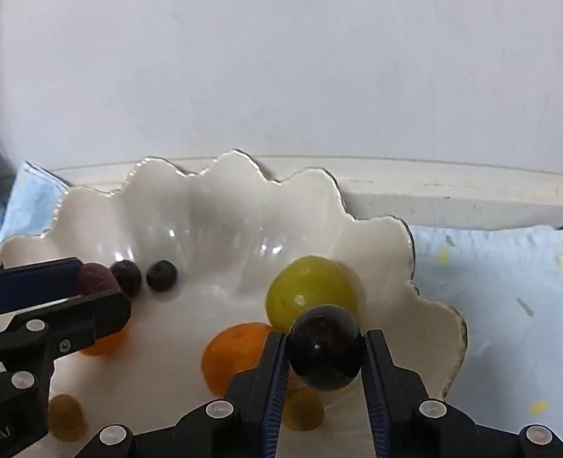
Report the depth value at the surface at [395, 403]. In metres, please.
About 0.077 m from the camera.
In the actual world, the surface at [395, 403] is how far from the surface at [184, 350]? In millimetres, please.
159 mm
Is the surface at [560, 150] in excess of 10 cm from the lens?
Yes.
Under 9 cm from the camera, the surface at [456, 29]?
No.
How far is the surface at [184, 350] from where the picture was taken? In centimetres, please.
Depth: 20.6 cm.
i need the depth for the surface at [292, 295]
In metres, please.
0.176 m.
